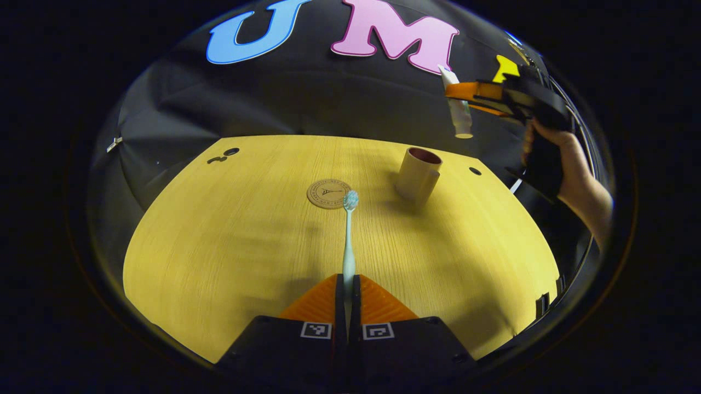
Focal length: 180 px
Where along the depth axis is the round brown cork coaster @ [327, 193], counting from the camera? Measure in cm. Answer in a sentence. The round brown cork coaster @ [327, 193] is at a depth of 34.5 centimetres.
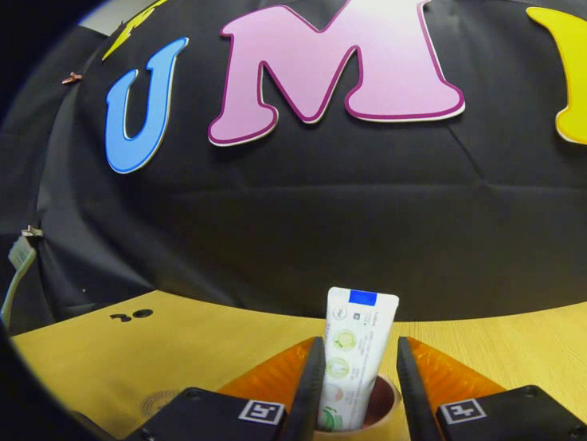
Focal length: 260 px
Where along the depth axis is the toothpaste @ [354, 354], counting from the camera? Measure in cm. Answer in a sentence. The toothpaste @ [354, 354] is at a depth of 13.1 centimetres.
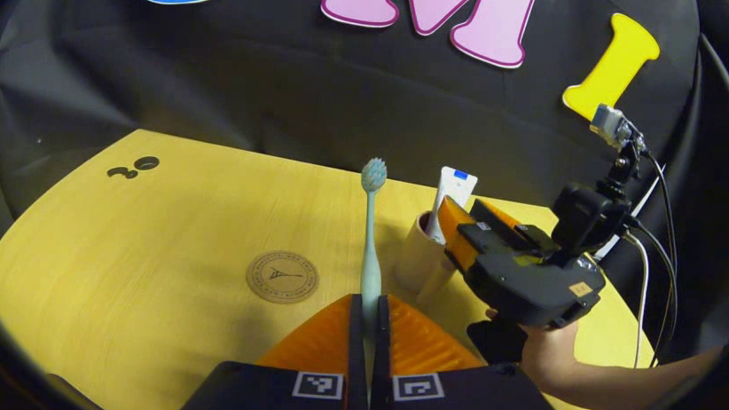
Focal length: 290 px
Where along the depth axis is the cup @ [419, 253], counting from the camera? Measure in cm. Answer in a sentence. The cup @ [419, 253] is at a depth of 33.7 centimetres.
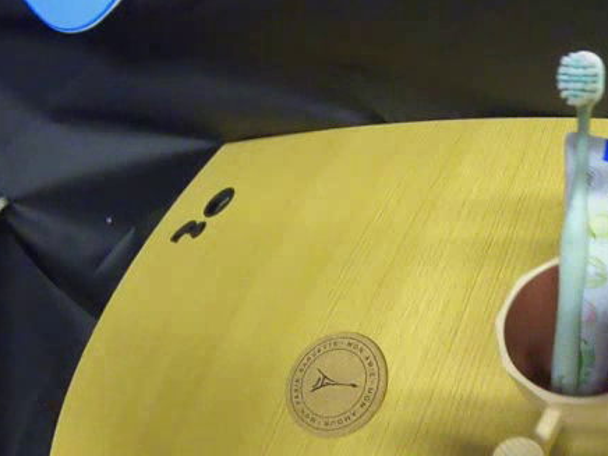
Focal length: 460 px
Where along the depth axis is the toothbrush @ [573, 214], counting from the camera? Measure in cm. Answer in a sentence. The toothbrush @ [573, 214] is at a depth of 16.0 centimetres.
